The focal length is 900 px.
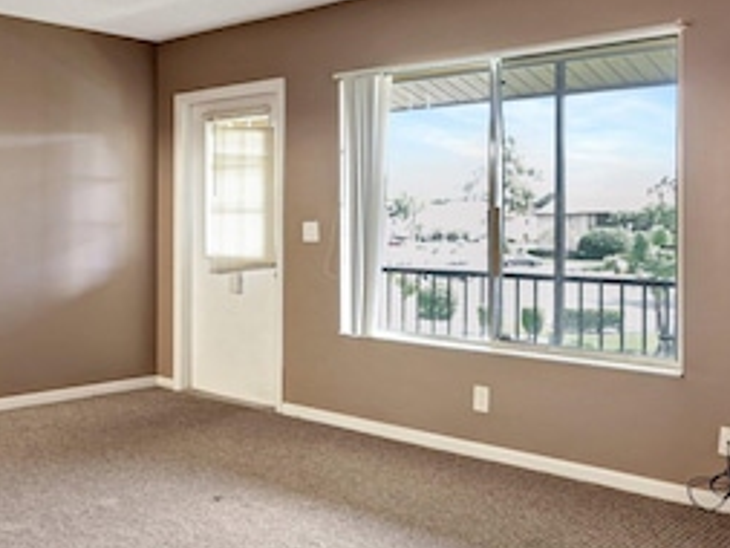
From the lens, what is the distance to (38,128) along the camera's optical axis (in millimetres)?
5449

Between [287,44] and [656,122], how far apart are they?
2.12 m

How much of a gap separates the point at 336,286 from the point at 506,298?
99cm

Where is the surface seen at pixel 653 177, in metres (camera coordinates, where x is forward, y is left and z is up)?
(4.72, -1.36, 0.48)

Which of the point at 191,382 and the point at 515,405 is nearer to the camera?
the point at 515,405

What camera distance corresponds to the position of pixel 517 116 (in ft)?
15.8

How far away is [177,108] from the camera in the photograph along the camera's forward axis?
19.8ft

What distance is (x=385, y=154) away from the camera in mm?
5088

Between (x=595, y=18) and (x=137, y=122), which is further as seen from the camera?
(x=137, y=122)

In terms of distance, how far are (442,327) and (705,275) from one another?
218cm

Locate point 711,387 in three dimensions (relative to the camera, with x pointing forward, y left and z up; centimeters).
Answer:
(407, -138, -46)

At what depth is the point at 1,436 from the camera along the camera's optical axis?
15.3 ft

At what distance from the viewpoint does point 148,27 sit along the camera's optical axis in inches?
225

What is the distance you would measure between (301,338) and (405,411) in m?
0.81

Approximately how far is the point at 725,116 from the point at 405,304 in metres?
2.46

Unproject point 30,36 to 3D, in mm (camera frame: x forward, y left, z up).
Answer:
(5377, 2108, 1504)

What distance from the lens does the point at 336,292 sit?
5.28m

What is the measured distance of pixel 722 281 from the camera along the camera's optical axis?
4041 millimetres

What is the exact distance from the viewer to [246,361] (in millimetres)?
5826

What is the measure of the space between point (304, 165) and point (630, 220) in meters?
1.79
